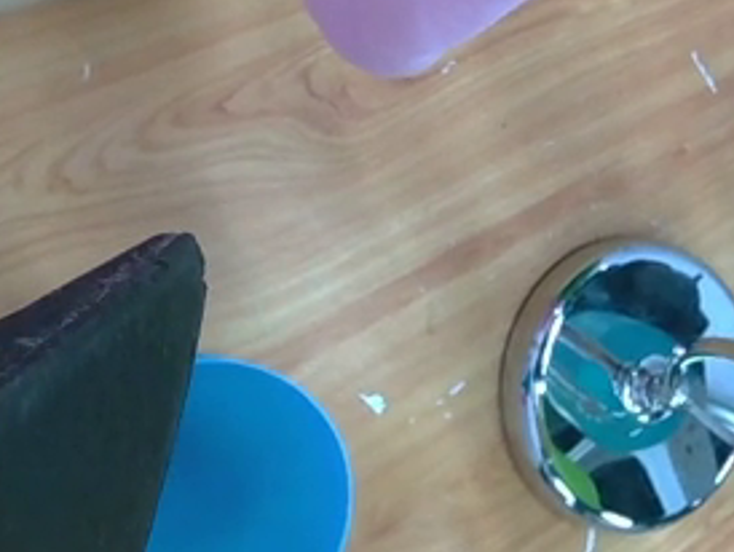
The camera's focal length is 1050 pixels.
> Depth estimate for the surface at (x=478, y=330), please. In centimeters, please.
I'd estimate 50.8 centimeters.
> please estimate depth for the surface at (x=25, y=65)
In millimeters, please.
It's about 426 millimeters away.
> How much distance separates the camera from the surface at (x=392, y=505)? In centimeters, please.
The surface at (x=392, y=505) sits about 49.5 centimeters away.
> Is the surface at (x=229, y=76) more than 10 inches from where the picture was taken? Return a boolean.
true
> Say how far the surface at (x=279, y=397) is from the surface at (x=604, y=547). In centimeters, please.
Looks like 28.8 centimeters.
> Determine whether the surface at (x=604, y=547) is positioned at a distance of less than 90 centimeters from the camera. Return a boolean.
true
